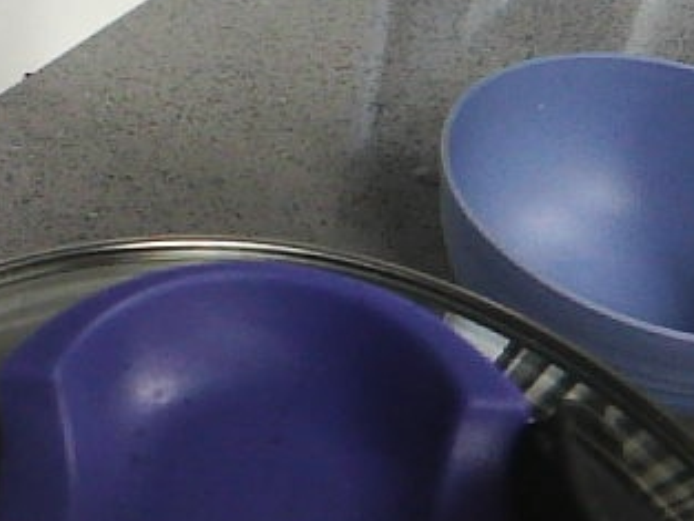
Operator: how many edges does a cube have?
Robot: 12 edges
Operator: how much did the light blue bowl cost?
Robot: Can't tell the bowl's price from a photo.
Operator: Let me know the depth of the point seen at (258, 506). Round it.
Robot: 12 cm.
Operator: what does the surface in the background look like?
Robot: It's a grey speckled countertop.
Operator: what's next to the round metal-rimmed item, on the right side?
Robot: a light blue bowl
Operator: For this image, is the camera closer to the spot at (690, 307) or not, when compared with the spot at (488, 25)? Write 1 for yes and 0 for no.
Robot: 1
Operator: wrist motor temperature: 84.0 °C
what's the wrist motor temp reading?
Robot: The wrist motor is at 84.0 °C.
